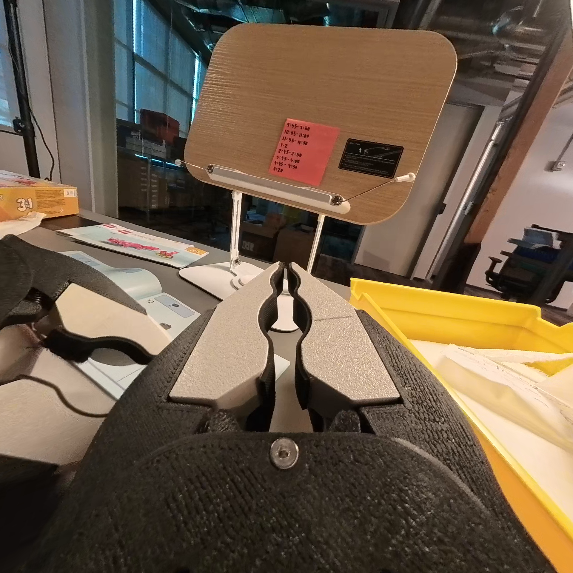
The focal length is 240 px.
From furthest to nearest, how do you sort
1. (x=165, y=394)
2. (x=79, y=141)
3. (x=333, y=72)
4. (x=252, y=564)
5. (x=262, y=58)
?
1. (x=79, y=141)
2. (x=262, y=58)
3. (x=333, y=72)
4. (x=165, y=394)
5. (x=252, y=564)

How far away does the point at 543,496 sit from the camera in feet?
0.225

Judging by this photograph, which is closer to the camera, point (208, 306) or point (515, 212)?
point (208, 306)

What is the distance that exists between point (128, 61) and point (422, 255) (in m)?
5.061

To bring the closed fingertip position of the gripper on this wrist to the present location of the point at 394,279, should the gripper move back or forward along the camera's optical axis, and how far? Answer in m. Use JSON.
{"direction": "forward", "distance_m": 3.492}

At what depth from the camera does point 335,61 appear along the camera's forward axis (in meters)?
0.315

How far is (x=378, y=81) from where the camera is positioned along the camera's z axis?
29.9cm

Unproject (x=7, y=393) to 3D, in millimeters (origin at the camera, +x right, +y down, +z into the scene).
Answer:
(-110, 42, 95)

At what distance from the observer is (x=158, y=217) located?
11.823 ft

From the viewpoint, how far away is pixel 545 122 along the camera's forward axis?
337.8 centimetres

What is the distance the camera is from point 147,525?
0.041 meters

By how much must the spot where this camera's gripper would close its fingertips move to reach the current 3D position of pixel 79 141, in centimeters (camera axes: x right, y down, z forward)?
(-231.2, -160.5, 253.3)

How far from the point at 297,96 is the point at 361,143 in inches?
4.56

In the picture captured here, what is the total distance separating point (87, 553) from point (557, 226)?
5689 mm

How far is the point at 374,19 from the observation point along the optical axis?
2.699 meters

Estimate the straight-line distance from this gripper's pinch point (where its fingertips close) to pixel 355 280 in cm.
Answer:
9.9

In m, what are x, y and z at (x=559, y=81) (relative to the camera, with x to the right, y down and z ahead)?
(2.150, -1.615, 1.892)

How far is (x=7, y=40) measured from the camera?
221.5 cm

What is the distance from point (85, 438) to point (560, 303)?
6.180 m

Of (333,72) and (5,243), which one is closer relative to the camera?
(5,243)

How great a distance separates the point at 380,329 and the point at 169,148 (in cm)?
428.2

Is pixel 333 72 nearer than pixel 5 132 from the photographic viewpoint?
Yes

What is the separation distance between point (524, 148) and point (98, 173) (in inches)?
174.27

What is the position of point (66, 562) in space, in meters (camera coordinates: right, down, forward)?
(-0.035, 0.043, 0.038)

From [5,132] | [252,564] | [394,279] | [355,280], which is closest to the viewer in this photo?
[252,564]

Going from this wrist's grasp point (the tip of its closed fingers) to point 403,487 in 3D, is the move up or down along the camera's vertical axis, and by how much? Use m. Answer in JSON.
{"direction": "down", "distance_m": 0.051}

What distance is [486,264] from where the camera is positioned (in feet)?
12.832
